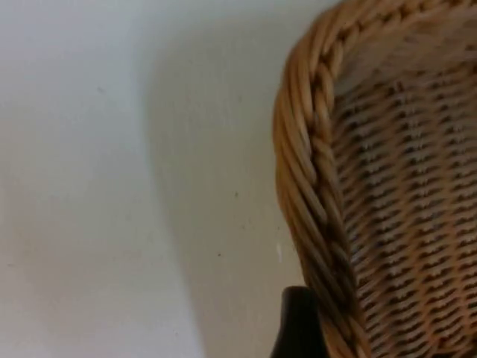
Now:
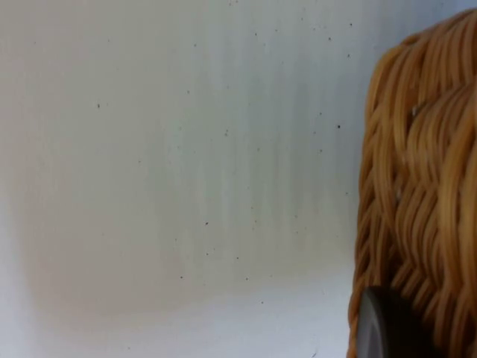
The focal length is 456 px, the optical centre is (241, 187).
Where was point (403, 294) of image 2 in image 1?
on the gripper
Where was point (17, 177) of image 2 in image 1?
[37, 171]
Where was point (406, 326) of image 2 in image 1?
on the gripper
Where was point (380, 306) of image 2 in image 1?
on the gripper
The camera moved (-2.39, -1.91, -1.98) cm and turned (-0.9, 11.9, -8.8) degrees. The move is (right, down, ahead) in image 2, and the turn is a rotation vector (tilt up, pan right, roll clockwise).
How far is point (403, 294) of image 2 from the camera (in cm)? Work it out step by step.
Match in image 1: it moves with the camera, so can't triangulate
Estimated depth ≈ 11.0 cm
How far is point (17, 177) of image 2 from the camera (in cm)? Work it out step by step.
Match in image 1: (37, 171)
Lens distortion: small
Without the rotation = (37, 171) rotated by (0.9, -11.9, 8.8) degrees = (-84, 118)
Parallax in x = -84 − 17 = -101 px
Pixels from centre = -84 − 241 = -325 px
Depth = (focal length × move right − pixels from centre × move ahead) ÷ parallax = (456 × (-2.39) − (-325) × (-1.98)) ÷ (-101) = (-1089.84 − 643.5) ÷ (-101) = -1733.34 ÷ (-101) = 17.2 cm
